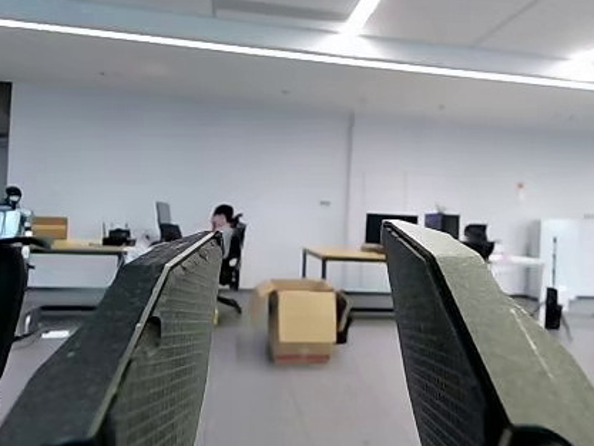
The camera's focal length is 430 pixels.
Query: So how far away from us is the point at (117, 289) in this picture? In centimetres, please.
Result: It's roughly 7.1 cm from the lens.
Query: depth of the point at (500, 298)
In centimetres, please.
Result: Roughly 6.7 cm.
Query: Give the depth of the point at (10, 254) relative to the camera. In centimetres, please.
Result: Close to 106.4 cm.
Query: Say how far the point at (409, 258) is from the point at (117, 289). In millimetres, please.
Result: approx 51 mm
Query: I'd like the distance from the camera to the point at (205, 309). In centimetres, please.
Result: It's about 8.3 cm away.
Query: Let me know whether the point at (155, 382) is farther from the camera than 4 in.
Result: No
